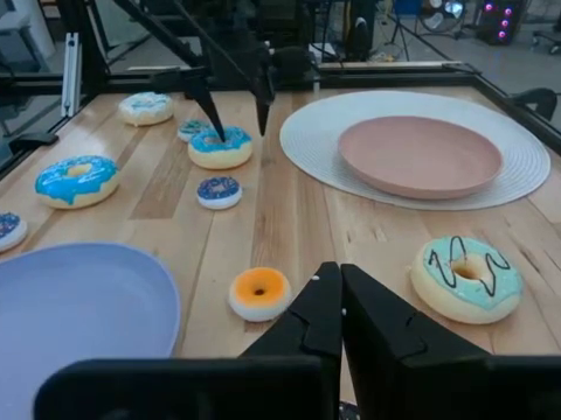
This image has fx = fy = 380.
Pushing the blue-iced donut at (x=214, y=153) to the orange donut at (x=261, y=287) moves it, in depth from the camera, closer
Vertical direction in the photo, the orange donut at (x=261, y=287) to the blue-iced donut at (x=214, y=153): up.
In the image, the sideways direction toward the orange donut at (x=261, y=287) for the gripper is left.
Side of the blue-iced donut at (x=214, y=153) the gripper is on (as seen in the image): right
The answer for where the pink plate at (x=416, y=156) is vertically in the image relative to the orange donut at (x=261, y=287) is up.
To place the pink plate at (x=416, y=156) at the orange donut at (x=261, y=287), the robot would have to move it horizontally to the left in the image.
